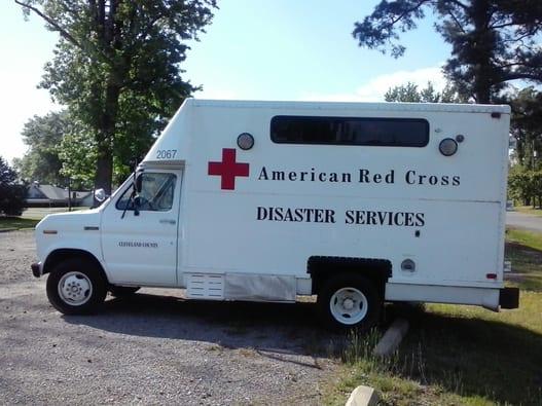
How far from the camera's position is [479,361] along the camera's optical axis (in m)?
6.96

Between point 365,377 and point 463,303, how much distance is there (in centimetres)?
235

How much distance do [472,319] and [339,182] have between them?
3.43 m

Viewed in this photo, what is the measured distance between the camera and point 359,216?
7.82 metres

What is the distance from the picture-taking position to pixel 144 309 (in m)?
9.31

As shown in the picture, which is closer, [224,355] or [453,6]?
[224,355]

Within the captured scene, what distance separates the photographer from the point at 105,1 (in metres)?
30.6

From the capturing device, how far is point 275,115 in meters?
7.93

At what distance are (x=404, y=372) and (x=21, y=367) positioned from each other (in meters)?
3.86

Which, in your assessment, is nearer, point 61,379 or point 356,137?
point 61,379

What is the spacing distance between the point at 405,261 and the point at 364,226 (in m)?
0.67

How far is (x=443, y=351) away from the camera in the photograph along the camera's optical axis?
7336 millimetres

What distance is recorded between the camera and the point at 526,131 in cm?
2179

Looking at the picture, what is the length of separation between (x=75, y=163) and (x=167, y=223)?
2751 cm

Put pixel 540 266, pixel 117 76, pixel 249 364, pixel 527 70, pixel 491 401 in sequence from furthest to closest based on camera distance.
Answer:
pixel 117 76 → pixel 527 70 → pixel 540 266 → pixel 249 364 → pixel 491 401

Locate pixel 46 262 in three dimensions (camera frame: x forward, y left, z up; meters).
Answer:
(8.78, 3.16, -0.84)

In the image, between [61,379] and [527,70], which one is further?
[527,70]

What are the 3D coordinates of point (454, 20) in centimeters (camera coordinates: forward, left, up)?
(2217, -655, 655)

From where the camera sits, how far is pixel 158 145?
27.6ft

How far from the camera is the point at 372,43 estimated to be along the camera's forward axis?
880 inches

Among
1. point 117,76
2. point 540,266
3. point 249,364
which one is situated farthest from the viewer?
point 117,76

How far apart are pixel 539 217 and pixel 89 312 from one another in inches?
1894

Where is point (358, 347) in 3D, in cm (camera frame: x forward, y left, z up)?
(680, -96, -159)
